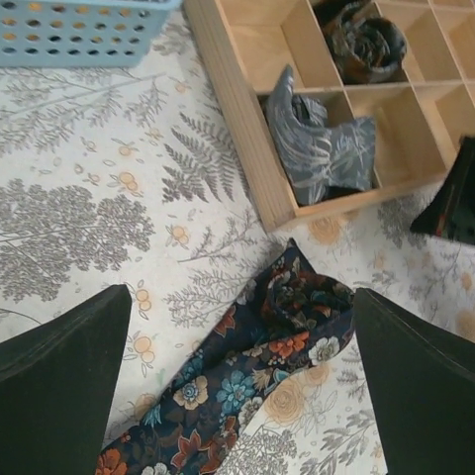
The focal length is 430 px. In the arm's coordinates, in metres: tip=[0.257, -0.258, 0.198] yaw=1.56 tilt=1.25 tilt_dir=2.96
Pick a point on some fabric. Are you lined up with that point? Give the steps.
Fabric: at (283, 331)
Where the gripper would land if lowered straight down: (123, 344)
Gap right in the image ≈ 0.114 m
Gap up in the image ≈ 0.012 m
Image right, in the arm's axes = (cos(yaw), sin(yaw)) = (cos(1.56), sin(1.56)) = (0.011, 1.000)
Image up, in the arm's axes = (-sin(yaw), cos(yaw)) = (-1.000, 0.011)
Move = gap right × image right + gap up × image up = 0.114 × (0.011, 1.000) + 0.012 × (-1.000, 0.011) = (-0.011, 0.114) m
New position = tip + move = (0.257, -0.258) + (-0.011, 0.114) = (0.246, -0.144) m
Distance to move = √((-0.011)² + 0.114²) = 0.115 m
Lined up (within 0.02 m)? 0.115 ≥ 0.02, so no
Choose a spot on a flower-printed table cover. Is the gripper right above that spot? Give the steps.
Flower-printed table cover: at (36, 185)
Where the gripper would land if lowered straight down: (123, 344)
Gap right in the image ≈ -0.075 m
Gap up in the image ≈ 0.109 m
Image right, in the arm's axes = (cos(yaw), sin(yaw)) = (cos(1.56), sin(1.56)) = (0.011, 1.000)
Image up, in the arm's axes = (-sin(yaw), cos(yaw)) = (-1.000, 0.011)
Move = gap right × image right + gap up × image up = -0.075 × (0.011, 1.000) + 0.109 × (-1.000, 0.011) = (-0.110, -0.074) m
New position = tip + move = (0.257, -0.258) + (-0.110, -0.074) = (0.147, -0.332) m
Distance to move = √((-0.110)² + (-0.074)²) = 0.133 m
Lined up (within 0.02 m)? 0.133 ≥ 0.02, so no
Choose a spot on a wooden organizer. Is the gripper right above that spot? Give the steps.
Wooden organizer: at (257, 35)
Where the gripper would land if lowered straight down: (123, 344)
Gap right in the image ≈ 0.105 m
Gap up in the image ≈ 0.326 m
Image right, in the arm's axes = (cos(yaw), sin(yaw)) = (cos(1.56), sin(1.56)) = (0.011, 1.000)
Image up, in the arm's axes = (-sin(yaw), cos(yaw)) = (-1.000, 0.011)
Move = gap right × image right + gap up × image up = 0.105 × (0.011, 1.000) + 0.326 × (-1.000, 0.011) = (-0.325, 0.109) m
New position = tip + move = (0.257, -0.258) + (-0.325, 0.109) = (-0.068, -0.149) m
Distance to move = √((-0.325)² + 0.109²) = 0.343 m
Lined up (within 0.02 m)? 0.343 ≥ 0.02, so no
